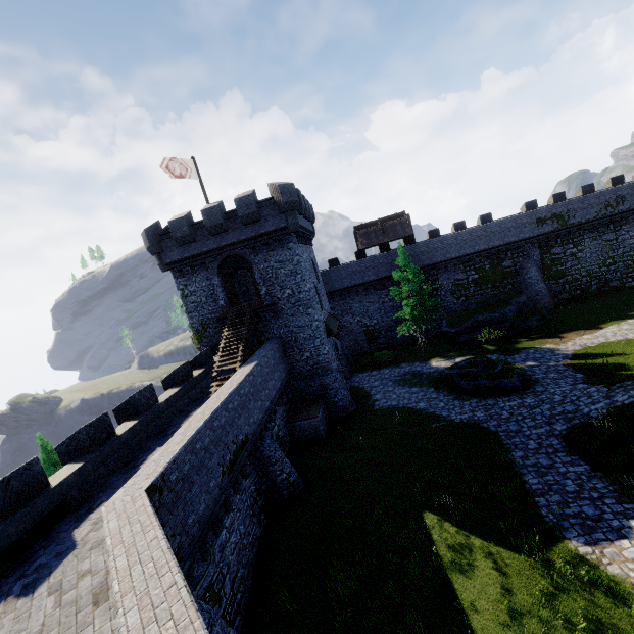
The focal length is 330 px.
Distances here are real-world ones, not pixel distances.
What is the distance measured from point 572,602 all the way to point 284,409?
16426 mm

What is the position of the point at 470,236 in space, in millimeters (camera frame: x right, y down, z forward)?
(16215, -8586, 34675)

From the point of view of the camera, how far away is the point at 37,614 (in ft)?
22.6

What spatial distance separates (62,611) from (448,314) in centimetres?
3681

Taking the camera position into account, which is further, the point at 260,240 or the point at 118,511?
the point at 260,240

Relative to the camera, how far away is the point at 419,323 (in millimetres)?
28976

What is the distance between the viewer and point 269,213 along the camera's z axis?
2263cm

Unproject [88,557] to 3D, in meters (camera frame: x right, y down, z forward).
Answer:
(-5.73, 6.02, 8.17)

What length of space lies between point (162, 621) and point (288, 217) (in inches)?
824

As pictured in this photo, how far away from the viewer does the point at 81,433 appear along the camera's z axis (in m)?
11.9

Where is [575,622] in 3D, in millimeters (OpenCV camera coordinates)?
(7157, 8460, 9101)

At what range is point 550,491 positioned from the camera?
12.8 meters

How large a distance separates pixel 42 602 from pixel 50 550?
209cm

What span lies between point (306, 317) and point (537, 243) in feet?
89.6

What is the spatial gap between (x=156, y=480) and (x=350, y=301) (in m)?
30.7

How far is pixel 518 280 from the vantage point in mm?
35481

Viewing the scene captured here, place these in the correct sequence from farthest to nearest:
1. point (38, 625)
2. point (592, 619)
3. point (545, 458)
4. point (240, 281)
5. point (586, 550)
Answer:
1. point (240, 281)
2. point (545, 458)
3. point (586, 550)
4. point (592, 619)
5. point (38, 625)

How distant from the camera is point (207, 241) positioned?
23452mm

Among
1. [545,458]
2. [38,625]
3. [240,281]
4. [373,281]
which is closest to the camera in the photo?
[38,625]

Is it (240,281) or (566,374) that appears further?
(240,281)

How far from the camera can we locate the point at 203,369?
2069cm

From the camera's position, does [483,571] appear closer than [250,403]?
Yes

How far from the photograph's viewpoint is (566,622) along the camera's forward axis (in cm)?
916
